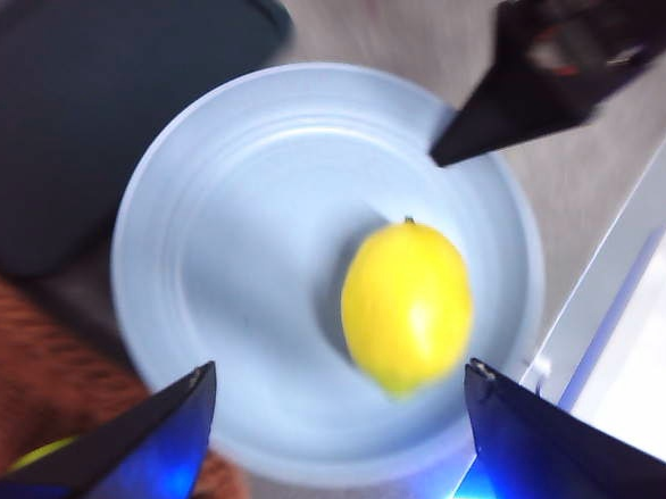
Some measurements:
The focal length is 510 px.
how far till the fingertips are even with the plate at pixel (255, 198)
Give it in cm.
Still 17.4 cm.

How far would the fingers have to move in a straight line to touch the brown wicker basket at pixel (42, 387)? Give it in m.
About 0.222 m straight-line.

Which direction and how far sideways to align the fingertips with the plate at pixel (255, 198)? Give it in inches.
Best guess: 2.0 in to the left.

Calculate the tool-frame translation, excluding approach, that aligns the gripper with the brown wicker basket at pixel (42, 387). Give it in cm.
It's 16.2 cm to the left and 8.4 cm down in the gripper's frame.

